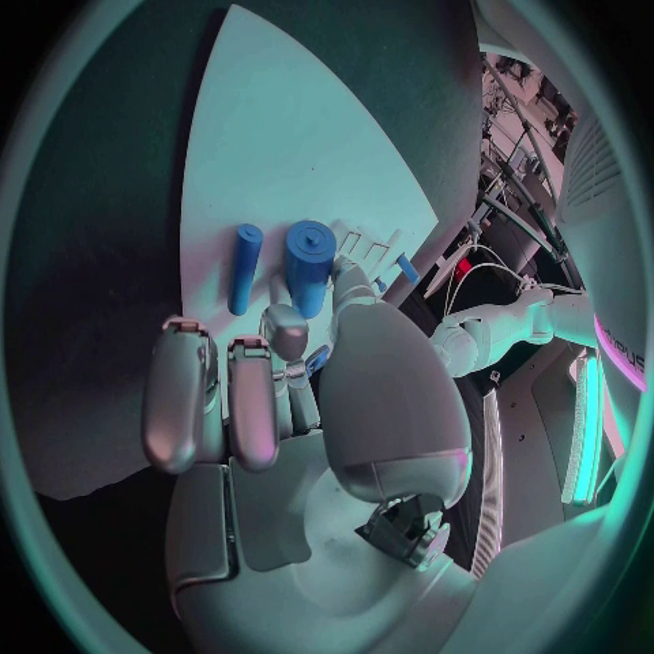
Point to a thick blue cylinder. [312, 263]
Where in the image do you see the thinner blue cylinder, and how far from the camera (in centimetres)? [244, 266], 9.5 cm
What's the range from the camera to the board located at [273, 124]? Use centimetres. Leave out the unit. 6.2
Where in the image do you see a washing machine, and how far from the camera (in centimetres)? not in this picture
